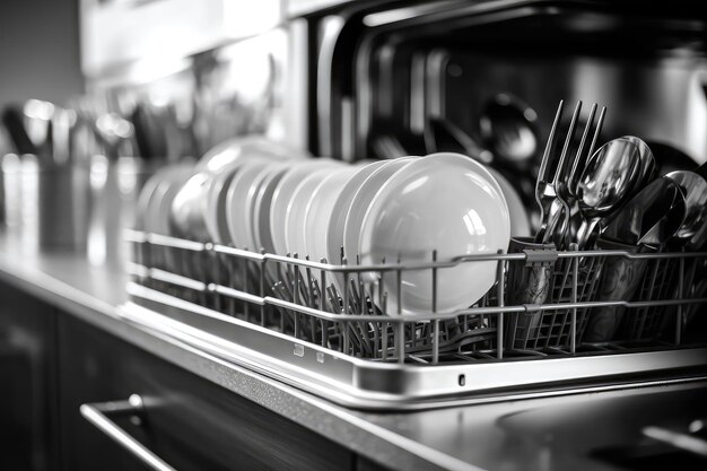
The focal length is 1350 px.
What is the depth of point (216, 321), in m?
1.50
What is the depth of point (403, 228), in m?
1.28
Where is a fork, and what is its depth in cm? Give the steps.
Pixel: (560, 181)
Opposite edges: (544, 243), (579, 101)
Size in the image = sqrt((579 - 544)**2 + (243 - 101)**2) = 146 px
Real size ~ 14.7 cm
Distance from the camera = focal length * real size / size in the image = 1350 * 14.7 / 146 = 135.9 cm
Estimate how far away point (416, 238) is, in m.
1.27
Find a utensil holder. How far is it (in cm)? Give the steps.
Pixel: (527, 288)
Opposite edges: (518, 348), (532, 238)
Size in the image = sqrt((532 - 518)**2 + (348 - 238)**2) = 111 px
Real size ~ 10.6 cm
Distance from the camera = focal length * real size / size in the image = 1350 * 10.6 / 111 = 128.9 cm
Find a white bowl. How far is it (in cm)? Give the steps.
Pixel: (437, 225)
Opposite edges: (407, 313), (463, 156)
Size in the image = sqrt((463 - 407)**2 + (313 - 156)**2) = 167 px
Real size ~ 15.9 cm
Distance from the camera = focal length * real size / size in the image = 1350 * 15.9 / 167 = 128.5 cm
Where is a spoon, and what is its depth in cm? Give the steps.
Pixel: (605, 185)
Opposite edges: (577, 243), (627, 140)
Size in the image = sqrt((627 - 577)**2 + (243 - 140)**2) = 114 px
Real size ~ 11.4 cm
Distance from the camera = focal length * real size / size in the image = 1350 * 11.4 / 114 = 135.0 cm
